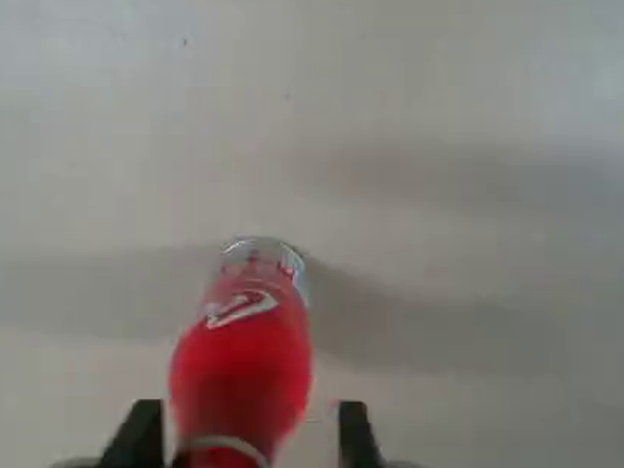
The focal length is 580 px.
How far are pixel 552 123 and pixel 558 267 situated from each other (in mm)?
76

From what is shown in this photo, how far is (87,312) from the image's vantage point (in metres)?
0.315

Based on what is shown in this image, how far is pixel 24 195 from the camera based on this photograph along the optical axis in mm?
299

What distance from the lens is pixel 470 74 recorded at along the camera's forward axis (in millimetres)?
291

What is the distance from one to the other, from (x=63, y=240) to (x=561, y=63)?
270mm

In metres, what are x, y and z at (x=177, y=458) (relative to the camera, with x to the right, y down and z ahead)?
(-0.034, 0.057, 0.145)

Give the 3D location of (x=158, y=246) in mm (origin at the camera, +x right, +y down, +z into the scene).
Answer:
(-82, 7, 307)

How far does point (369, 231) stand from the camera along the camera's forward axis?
308mm

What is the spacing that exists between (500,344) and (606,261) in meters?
0.071

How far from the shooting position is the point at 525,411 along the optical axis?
334 mm

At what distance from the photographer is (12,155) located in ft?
0.966

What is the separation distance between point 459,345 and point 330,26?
0.182m

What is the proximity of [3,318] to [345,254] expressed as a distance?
19.3 centimetres

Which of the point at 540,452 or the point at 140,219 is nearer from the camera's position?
the point at 140,219

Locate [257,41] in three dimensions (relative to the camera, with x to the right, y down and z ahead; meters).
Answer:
(-0.027, -0.095, 0.285)

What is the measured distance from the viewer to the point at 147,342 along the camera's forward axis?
319 millimetres

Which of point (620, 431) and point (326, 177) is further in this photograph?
point (620, 431)

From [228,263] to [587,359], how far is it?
0.671 feet

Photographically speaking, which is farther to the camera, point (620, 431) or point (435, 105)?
point (620, 431)

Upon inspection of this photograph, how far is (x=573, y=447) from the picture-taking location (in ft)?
1.115

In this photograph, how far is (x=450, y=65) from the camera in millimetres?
290
